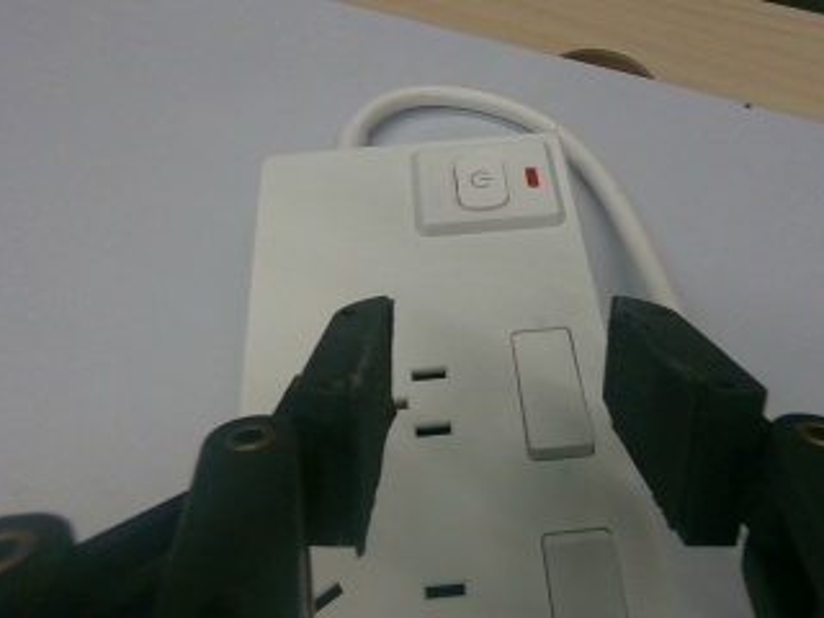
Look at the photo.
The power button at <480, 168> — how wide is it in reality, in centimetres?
1.3 centimetres
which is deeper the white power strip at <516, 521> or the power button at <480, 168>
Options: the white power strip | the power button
the power button
